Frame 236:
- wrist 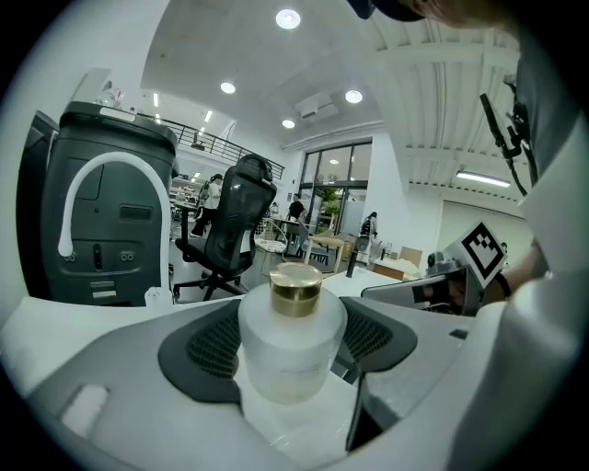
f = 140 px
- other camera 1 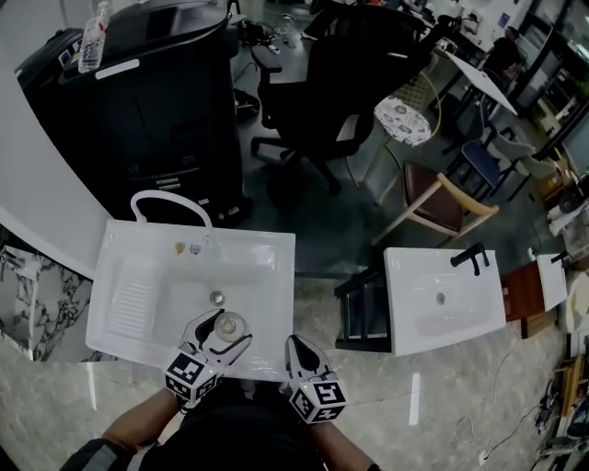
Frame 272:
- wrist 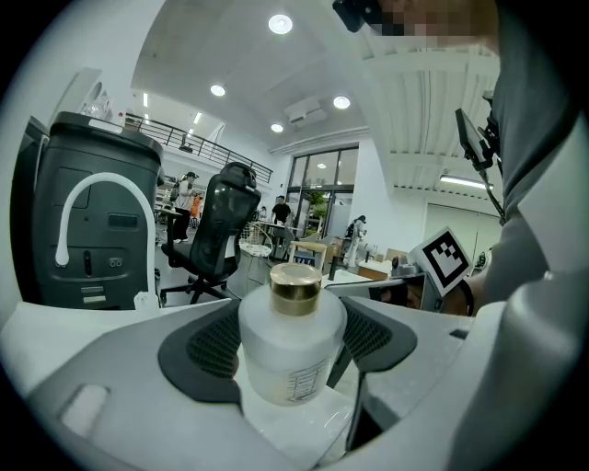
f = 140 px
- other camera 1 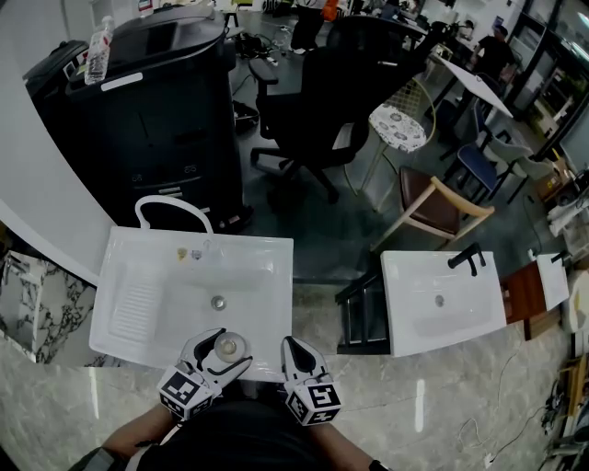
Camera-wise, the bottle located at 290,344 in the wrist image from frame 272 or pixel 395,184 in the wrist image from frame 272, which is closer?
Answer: Of the bottle located at 290,344 in the wrist image from frame 272 and pixel 395,184 in the wrist image from frame 272, nearest the camera position is the bottle located at 290,344 in the wrist image from frame 272.
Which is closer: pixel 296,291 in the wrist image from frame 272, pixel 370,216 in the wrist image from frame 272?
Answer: When pixel 296,291 in the wrist image from frame 272 and pixel 370,216 in the wrist image from frame 272 are compared by distance to the camera, the closer is pixel 296,291 in the wrist image from frame 272.
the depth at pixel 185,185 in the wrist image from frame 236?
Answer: Seen from the camera, pixel 185,185 in the wrist image from frame 236 lies at a depth of 13.2 feet.
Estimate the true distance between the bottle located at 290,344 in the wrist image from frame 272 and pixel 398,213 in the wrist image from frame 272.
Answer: Measured in 3D, the distance from the bottle located at 290,344 in the wrist image from frame 272 to pixel 398,213 in the wrist image from frame 272 is 16.4 feet.
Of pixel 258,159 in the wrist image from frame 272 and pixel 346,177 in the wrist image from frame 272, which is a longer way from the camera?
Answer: Comparing how far pixel 258,159 in the wrist image from frame 272 and pixel 346,177 in the wrist image from frame 272 are from the camera, the farther is pixel 258,159 in the wrist image from frame 272.
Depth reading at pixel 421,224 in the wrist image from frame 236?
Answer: The depth at pixel 421,224 in the wrist image from frame 236 is 10.7 feet.
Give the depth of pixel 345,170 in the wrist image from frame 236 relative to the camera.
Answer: The estimated depth of pixel 345,170 in the wrist image from frame 236 from the camera is 16.9 feet.
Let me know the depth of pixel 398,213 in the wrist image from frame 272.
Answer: Relative to the camera, pixel 398,213 in the wrist image from frame 272 sits at a depth of 12.3 feet.
